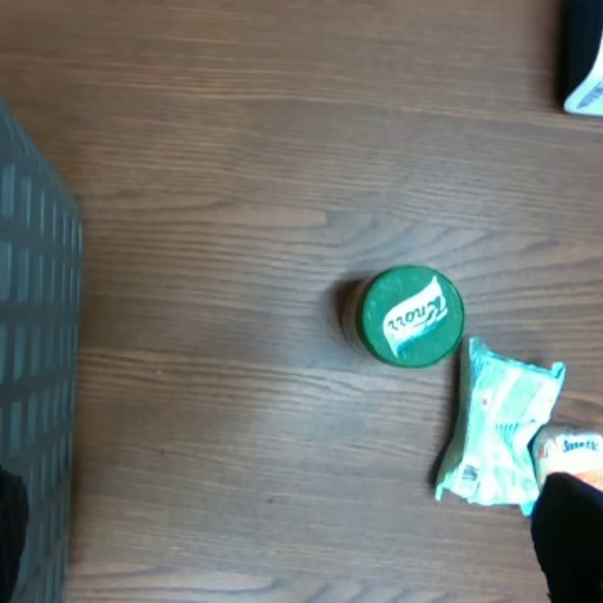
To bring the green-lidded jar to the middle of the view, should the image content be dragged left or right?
left
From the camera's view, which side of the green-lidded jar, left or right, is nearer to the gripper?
left
